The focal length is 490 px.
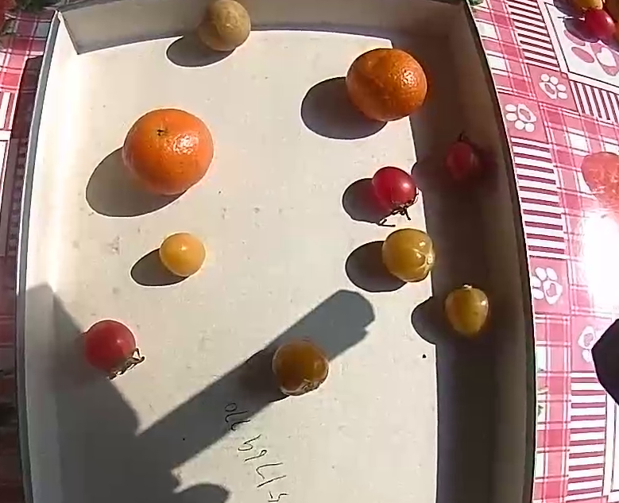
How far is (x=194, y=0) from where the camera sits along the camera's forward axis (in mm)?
232

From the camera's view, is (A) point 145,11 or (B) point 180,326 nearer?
(B) point 180,326

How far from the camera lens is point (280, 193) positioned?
229 mm

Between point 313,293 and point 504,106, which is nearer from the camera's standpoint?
point 313,293

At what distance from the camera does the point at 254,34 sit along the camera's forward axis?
25.4cm

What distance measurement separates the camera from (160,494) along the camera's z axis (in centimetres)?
19.0

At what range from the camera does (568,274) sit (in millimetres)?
235

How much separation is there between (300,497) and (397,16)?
0.830 feet

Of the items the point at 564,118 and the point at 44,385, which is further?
the point at 564,118

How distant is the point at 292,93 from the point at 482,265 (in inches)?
4.95

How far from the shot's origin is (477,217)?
0.771 feet

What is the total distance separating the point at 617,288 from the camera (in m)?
0.237

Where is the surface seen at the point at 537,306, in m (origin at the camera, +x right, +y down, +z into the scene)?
(0.116, 0.022, 0.229)

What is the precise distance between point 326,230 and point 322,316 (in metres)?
0.040

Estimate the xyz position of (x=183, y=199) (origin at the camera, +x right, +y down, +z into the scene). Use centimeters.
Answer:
(-5.8, -2.6, 22.5)

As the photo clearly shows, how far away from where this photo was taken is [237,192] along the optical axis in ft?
0.746

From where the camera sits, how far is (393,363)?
0.213 metres

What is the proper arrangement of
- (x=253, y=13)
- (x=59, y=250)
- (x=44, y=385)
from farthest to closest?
(x=253, y=13) → (x=59, y=250) → (x=44, y=385)

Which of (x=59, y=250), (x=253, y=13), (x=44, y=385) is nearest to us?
(x=44, y=385)

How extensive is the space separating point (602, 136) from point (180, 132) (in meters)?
0.242

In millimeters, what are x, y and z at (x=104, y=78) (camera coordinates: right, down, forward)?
(-106, -101, 242)

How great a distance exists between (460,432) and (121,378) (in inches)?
6.20

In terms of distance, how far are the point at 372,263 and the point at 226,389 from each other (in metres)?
0.087
